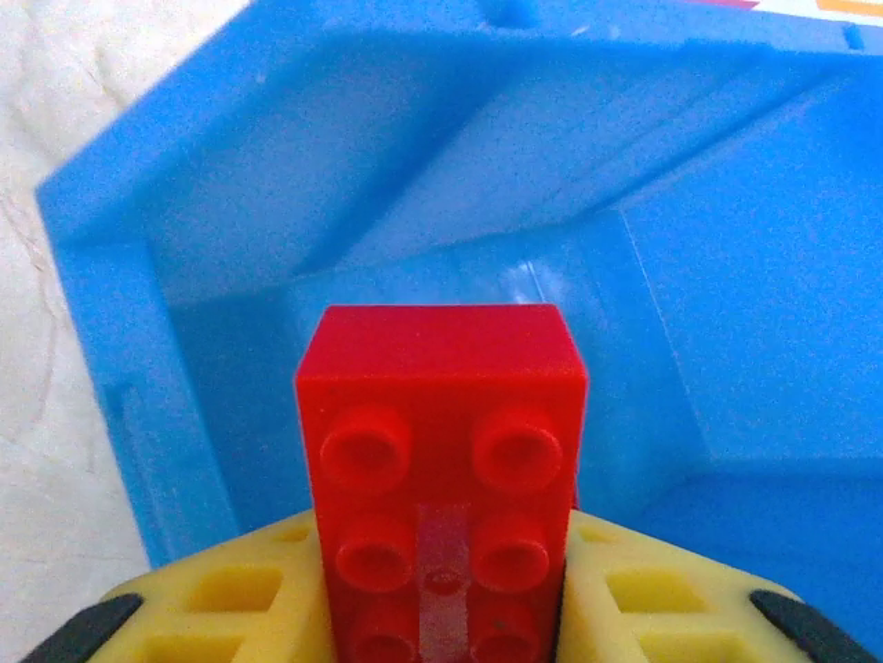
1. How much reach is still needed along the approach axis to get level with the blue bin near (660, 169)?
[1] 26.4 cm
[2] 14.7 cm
2
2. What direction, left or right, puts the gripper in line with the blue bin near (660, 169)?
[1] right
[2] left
1
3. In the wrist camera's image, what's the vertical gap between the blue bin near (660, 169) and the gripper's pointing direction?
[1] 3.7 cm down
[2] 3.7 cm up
2
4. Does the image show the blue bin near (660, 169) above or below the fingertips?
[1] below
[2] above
2
